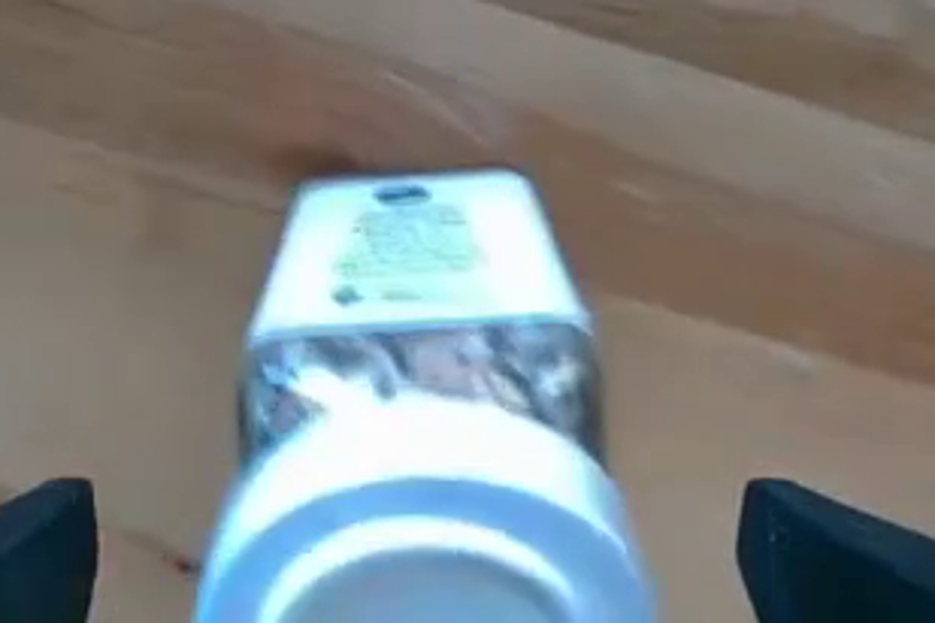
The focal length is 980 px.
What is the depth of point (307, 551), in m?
0.092
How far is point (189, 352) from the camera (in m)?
0.204
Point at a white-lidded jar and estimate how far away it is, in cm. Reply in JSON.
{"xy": [410, 500], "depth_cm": 9.0}
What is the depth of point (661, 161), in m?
0.180
